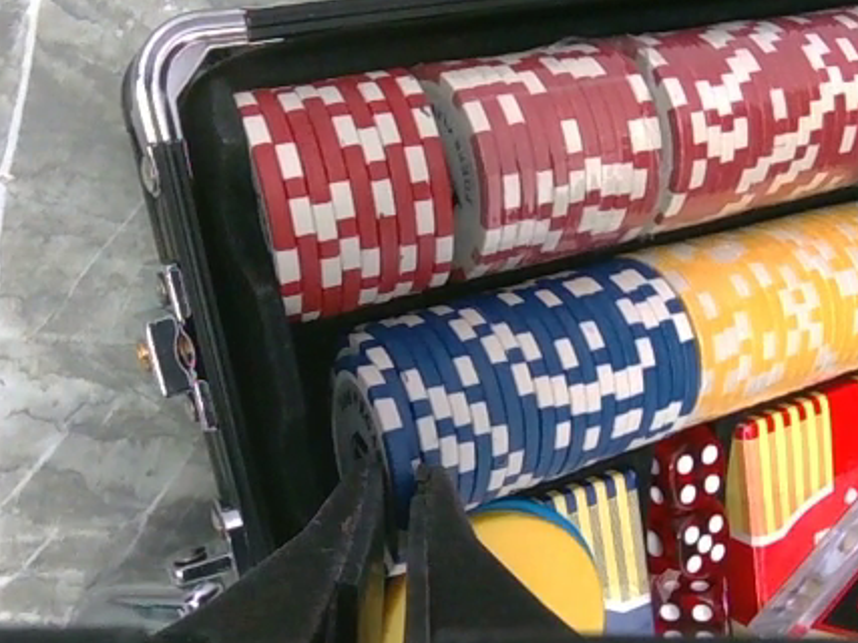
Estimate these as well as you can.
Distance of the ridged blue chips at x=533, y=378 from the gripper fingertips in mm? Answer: 30 mm
